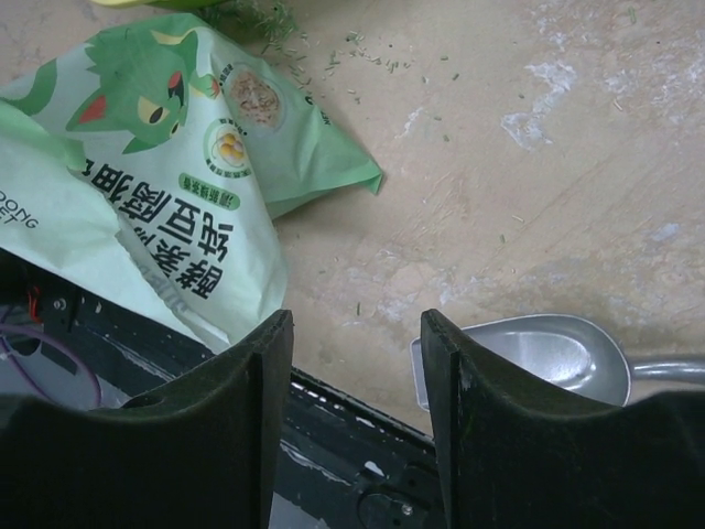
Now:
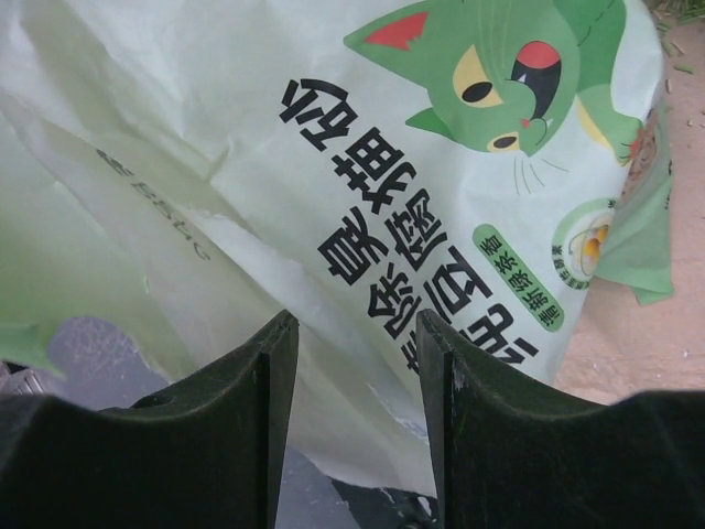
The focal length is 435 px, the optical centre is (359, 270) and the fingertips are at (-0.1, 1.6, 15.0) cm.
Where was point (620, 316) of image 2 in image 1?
[375, 207]
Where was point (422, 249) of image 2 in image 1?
[152, 211]
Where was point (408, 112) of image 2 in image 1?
[122, 147]
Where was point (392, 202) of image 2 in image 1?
[121, 198]
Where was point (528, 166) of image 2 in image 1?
[185, 131]
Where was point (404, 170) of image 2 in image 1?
[125, 179]
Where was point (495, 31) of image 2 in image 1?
[149, 83]
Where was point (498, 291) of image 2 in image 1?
[201, 205]
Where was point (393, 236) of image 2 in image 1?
[127, 212]
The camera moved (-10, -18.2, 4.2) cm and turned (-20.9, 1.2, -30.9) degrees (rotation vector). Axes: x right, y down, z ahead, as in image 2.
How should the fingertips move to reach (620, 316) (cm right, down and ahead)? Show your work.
Match in image 1: (375, 207)
Lens distortion: small
With the camera's turn undone = (375, 207) rotated by (20.9, -1.2, 30.9) degrees = (447, 54)
Disparity in y = 54 - 316 = -262 px
Pixels from centre = 54 - 270 = -216 px
Depth = (focal length * move down - pixels from centre * move ahead) / disparity = (435 * (-18.2) - (-216) * 4.2) / (-262) = (-7917 - (-907.2)) / (-262) = -7009.8 / (-262) = 26.8 cm
Right of the camera: about 16.3 cm
Down from the camera: about 2.9 cm
Offset = (right, down, depth) - fingertips = (16.3, 2.9, 26.8) - (-0.1, 1.6, 15.0) = (16.4, 1.3, 11.8) cm
Is that point where the fingertips would close? no
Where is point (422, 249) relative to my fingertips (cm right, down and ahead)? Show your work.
Match in image 1: (152, 211)
Lens distortion: small
With the camera's turn undone = (152, 211) rotated by (20.9, -1.2, 30.9) degrees = (221, -89)
Disparity in y = -89 - 249 = -338 px
Pixels from centre = -89 - 270 = -359 px
Depth = (focal length * move down - pixels from centre * move ahead) / disparity = (435 * (-18.2) - (-359) * 4.2) / (-338) = (-7917 - (-1507.8)) / (-338) = -6409.2 / (-338) = 19.0 cm
Right of the camera = (x - centre x) * depth / focal length = (422 - 359) * 19.0 / 435 = 2.8 cm
Down from the camera = (y - centre y) * depth / focal length = (249 - 270) * 19.0 / 435 = -0.9 cm
Offset = (right, down, depth) - fingertips = (2.8, -0.9, 19.0) - (-0.1, 1.6, 15.0) = (2.9, -2.5, 4.0) cm
Is that point where the fingertips would close? no
